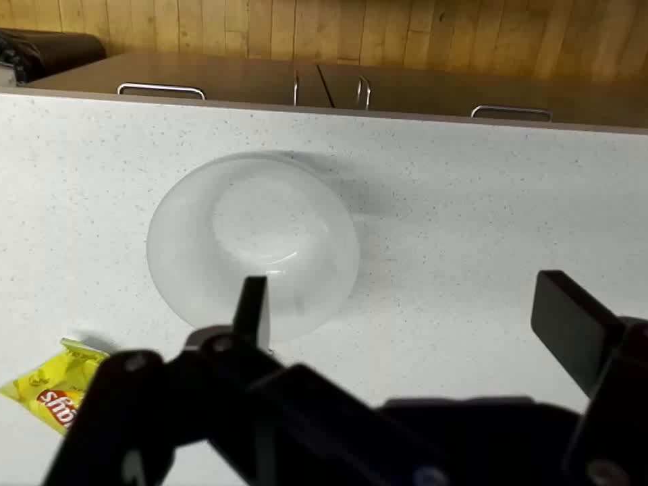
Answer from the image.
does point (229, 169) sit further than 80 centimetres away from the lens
No.
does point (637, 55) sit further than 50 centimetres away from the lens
Yes.
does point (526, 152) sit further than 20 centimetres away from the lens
Yes.
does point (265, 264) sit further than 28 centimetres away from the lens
Yes.
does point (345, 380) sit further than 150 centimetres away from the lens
No.
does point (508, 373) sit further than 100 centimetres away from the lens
No.
